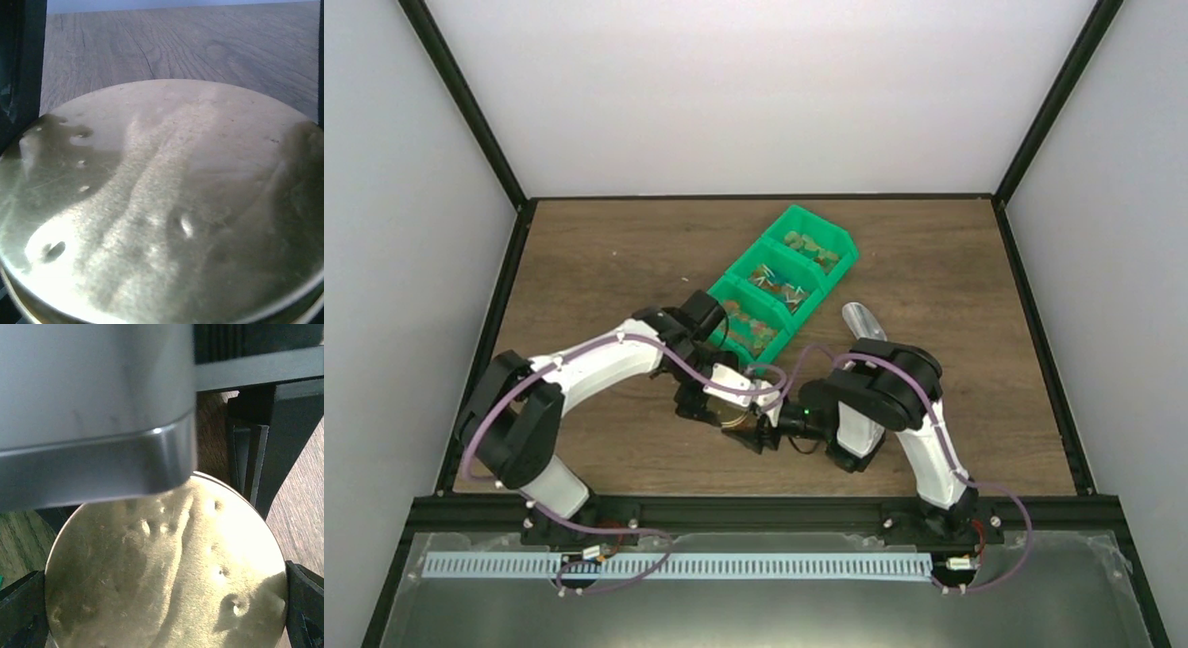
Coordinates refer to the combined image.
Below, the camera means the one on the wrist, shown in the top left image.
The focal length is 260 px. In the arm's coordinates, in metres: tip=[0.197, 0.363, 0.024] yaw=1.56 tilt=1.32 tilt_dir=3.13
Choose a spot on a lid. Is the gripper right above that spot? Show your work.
Lid: pixel (167, 202)
Where the gripper would land: (169, 257)
Offset right in the picture ≈ -0.002 m
Offset up in the picture ≈ -0.016 m (as if seen from straight overhead; perspective puts the point's pixel above the landing spot)
Picture right, in the arm's axes = (cos(yaw), sin(yaw)) = (cos(1.56), sin(1.56)) = (0.011, 1.000)
Picture up, in the arm's axes = (-sin(yaw), cos(yaw)) = (-1.000, 0.011)
Move = offset right × picture right + offset up × picture up = -0.002 × (0.011, 1.000) + (-0.016) × (-1.000, 0.011) = (0.016, -0.002) m
Goal = tip + move = (0.197, 0.363) + (0.016, -0.002) = (0.213, 0.361) m
Length of the move = √(0.016² + (-0.002)²) = 0.016 m
Lined up (within 0.02 m)? 0.016 < 0.02, so yes
